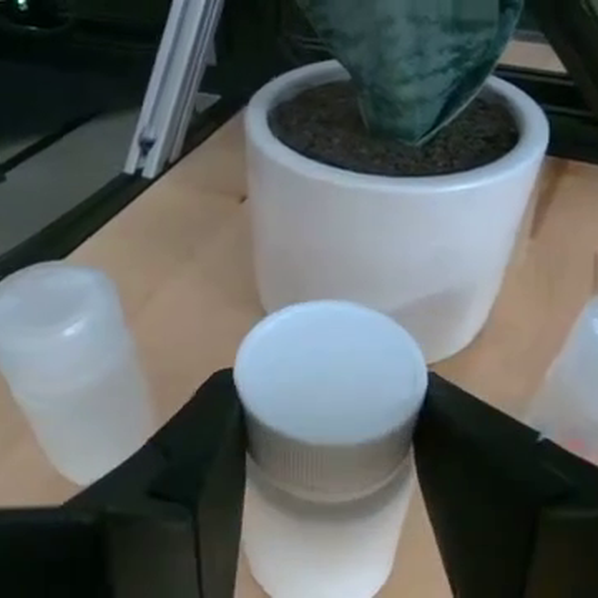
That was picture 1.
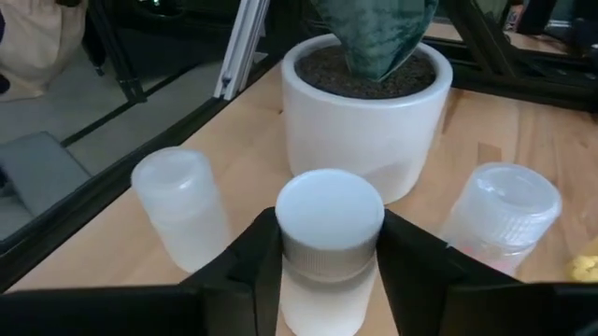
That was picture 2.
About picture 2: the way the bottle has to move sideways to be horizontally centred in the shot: right.
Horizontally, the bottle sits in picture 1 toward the left.
